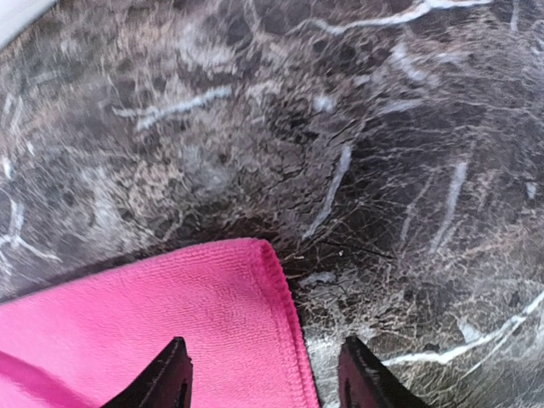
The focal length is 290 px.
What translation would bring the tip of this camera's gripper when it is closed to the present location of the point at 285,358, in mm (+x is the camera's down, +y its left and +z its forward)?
(17, -9, 25)

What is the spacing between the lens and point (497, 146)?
0.335 ft

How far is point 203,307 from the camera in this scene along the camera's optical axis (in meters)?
0.121

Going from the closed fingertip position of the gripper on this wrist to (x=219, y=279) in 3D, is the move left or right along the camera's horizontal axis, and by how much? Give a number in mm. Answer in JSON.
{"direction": "left", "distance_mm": 19}

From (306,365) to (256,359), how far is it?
0.91 inches

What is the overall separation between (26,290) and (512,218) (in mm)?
283

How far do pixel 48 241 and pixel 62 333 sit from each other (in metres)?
0.056

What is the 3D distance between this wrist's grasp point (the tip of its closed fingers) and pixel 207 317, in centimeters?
3.7

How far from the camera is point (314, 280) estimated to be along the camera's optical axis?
0.387 feet

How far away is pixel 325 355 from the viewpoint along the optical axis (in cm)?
11.9

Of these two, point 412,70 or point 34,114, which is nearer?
point 412,70

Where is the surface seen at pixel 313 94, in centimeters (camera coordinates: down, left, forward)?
(-4.5, -2.0, 11.3)

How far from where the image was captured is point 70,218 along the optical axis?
0.133 metres

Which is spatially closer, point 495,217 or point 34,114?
point 495,217

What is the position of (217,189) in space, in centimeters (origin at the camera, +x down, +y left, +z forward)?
(-0.7, 2.0, 12.1)

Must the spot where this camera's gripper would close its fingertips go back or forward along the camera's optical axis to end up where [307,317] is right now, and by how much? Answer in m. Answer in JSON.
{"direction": "forward", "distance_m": 0.026}

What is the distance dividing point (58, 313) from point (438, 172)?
0.689 ft

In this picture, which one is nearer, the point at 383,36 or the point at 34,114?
the point at 383,36

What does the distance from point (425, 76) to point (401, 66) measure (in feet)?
0.038

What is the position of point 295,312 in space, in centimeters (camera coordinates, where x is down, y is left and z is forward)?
(4.6, -1.3, 11.8)

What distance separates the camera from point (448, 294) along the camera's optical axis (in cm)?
11.0

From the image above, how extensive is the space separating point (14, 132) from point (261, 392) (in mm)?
214

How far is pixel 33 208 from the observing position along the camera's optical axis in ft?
0.452

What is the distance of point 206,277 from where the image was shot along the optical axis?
4.69 inches

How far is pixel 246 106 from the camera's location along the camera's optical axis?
11.7 centimetres
